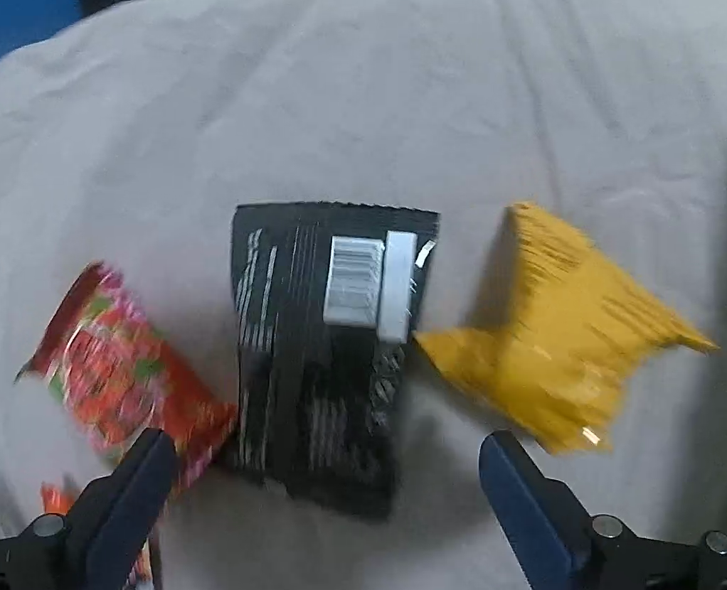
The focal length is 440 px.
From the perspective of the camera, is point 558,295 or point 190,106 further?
point 190,106

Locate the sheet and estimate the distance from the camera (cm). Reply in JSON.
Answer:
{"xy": [401, 83], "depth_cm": 17.1}

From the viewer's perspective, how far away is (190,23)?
0.190 m

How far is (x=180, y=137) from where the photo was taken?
19.4 centimetres

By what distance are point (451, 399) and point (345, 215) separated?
8.7 cm

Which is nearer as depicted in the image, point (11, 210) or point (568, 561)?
point (568, 561)

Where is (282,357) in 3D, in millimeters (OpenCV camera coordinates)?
(-34, 26, 182)

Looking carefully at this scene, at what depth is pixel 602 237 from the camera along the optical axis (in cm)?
15.9

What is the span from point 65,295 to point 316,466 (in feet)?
0.587

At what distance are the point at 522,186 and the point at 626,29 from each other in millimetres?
98

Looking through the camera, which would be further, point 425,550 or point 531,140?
point 425,550

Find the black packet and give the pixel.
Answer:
[323,353]

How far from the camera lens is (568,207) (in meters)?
0.161

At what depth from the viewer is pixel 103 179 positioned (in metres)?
0.207

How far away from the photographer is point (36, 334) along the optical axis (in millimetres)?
226

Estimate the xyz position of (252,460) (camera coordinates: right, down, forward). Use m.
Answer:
(-0.051, 0.077, 0.189)

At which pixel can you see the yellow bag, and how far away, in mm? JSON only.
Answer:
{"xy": [565, 332], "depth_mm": 131}

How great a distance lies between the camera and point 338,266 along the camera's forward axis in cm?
17.5

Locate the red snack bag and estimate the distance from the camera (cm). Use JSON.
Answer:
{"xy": [124, 374], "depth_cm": 19.3}

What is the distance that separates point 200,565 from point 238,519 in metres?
0.053

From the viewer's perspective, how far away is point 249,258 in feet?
0.609
